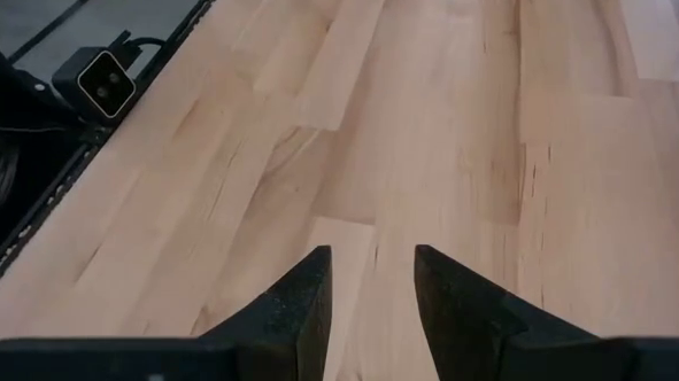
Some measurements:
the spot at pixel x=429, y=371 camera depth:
8in
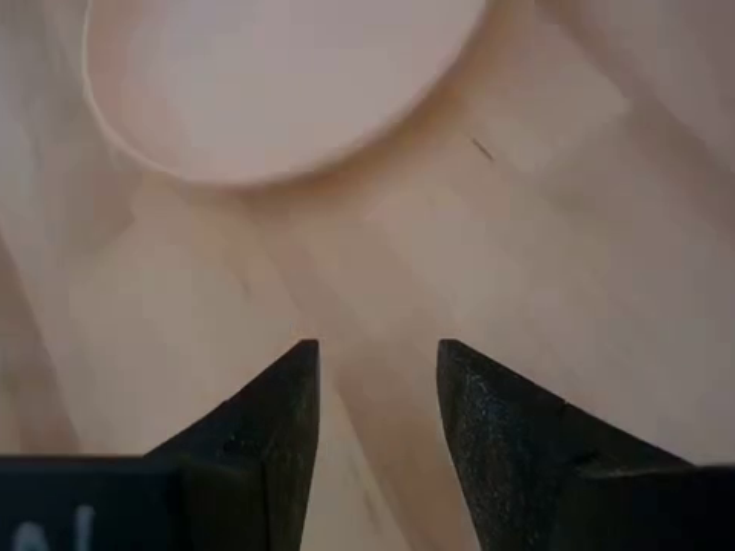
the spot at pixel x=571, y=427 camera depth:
3in
